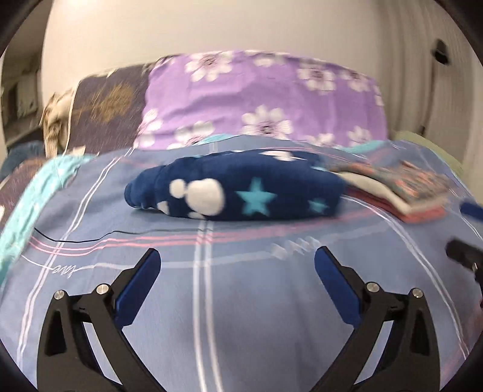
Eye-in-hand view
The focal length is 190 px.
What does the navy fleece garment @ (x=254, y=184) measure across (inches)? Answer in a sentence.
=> The true width of the navy fleece garment @ (x=254, y=184) is 5 inches.
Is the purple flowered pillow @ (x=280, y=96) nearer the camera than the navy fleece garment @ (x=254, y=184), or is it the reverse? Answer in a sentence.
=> Of the purple flowered pillow @ (x=280, y=96) and the navy fleece garment @ (x=254, y=184), the shallower in depth is the navy fleece garment.
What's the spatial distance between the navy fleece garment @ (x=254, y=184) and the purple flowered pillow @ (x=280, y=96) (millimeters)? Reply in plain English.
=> Straight-line distance, the navy fleece garment @ (x=254, y=184) to the purple flowered pillow @ (x=280, y=96): 729 millimeters.
